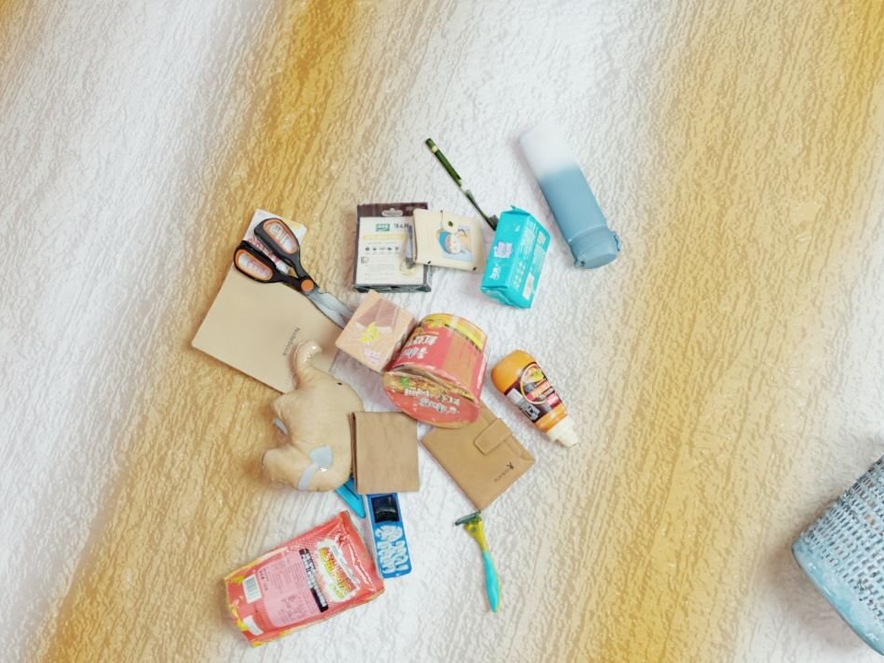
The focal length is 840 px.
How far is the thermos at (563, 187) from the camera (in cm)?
119.7
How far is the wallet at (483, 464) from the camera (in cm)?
117.2
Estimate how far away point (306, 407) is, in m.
1.171
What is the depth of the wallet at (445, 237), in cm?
121.8
